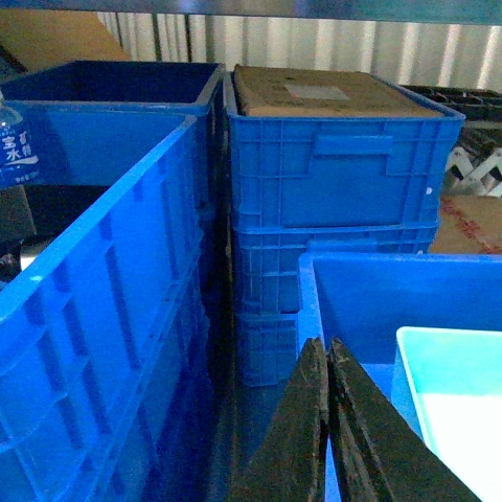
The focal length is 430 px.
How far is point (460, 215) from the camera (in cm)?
98.3
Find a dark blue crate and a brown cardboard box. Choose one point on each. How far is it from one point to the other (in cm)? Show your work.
Dark blue crate: at (306, 172), depth ≈ 57.6 cm
Brown cardboard box: at (269, 91), depth ≈ 68.0 cm
Difference across the image ≈ 16.2 cm
Depth difference = 68.0 - 57.6 = 10.4 cm
Total distance = √(difference across the image² + depth difference²) = √(16.2² + 10.4²) = 19.3 cm
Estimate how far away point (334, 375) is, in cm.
8.9
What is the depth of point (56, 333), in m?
0.227
